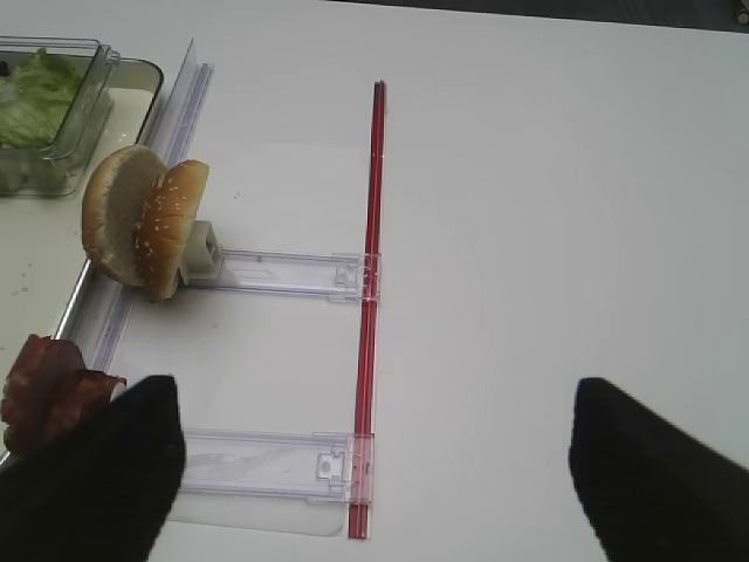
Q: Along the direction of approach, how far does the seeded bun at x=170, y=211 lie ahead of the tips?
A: 21.8 centimetres ahead.
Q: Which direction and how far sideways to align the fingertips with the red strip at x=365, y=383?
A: Just about 0.6 centimetres left.
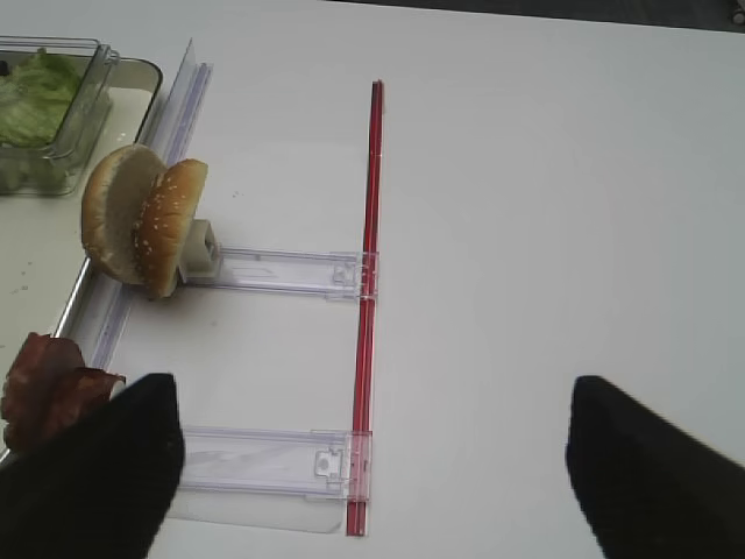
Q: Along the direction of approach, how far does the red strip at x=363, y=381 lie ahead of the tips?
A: 21.1 centimetres ahead.
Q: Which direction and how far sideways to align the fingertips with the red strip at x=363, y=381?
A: Just about 0.6 centimetres left.
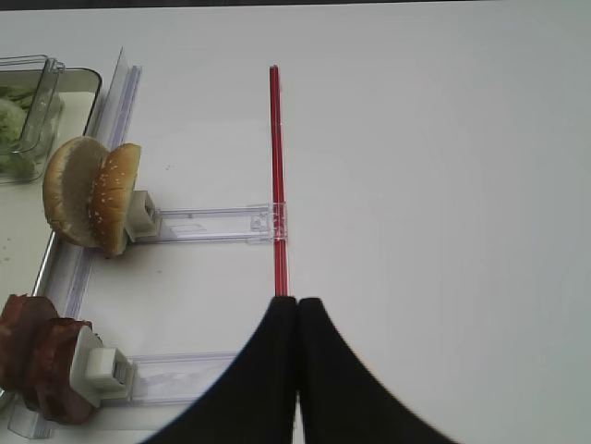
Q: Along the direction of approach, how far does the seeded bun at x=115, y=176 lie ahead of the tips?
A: 21.9 centimetres ahead.
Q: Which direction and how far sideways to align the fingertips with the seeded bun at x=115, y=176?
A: Just about 13.2 centimetres left.
